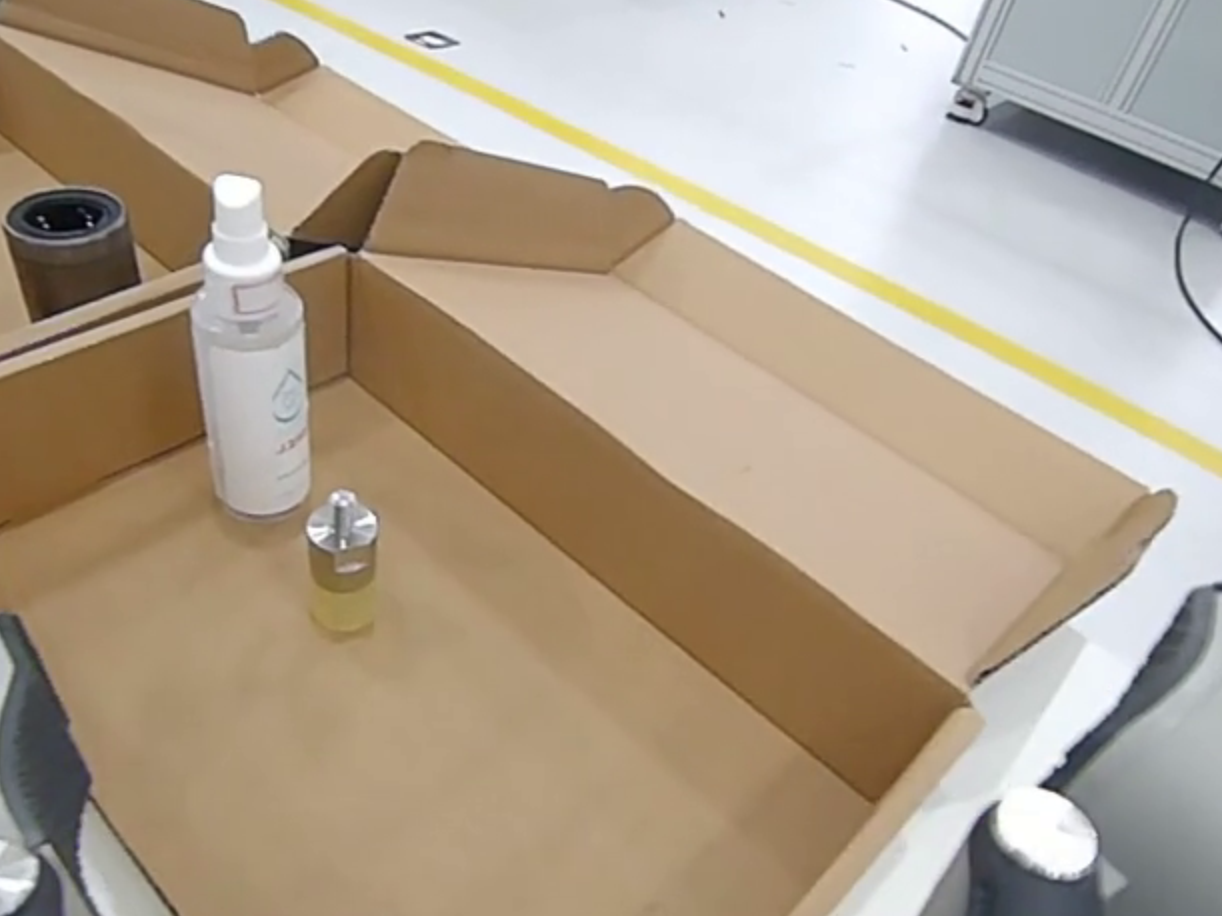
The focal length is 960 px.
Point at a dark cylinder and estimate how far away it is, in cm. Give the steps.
Pixel: (73, 251)
Edge pixels: (12, 263), (129, 229)
Size in pixels = sqrt((129 - 12)^2 + (263 - 229)^2) = 122 px
Real size: about 5.1 cm
Depth = focal length * real size / size in pixels = 960 * 5.1 / 122 = 40.1 cm
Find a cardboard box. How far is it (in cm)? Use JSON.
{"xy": [703, 559], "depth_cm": 36.5}
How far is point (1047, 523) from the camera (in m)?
0.482
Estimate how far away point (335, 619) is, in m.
0.367
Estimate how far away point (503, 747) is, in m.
0.349
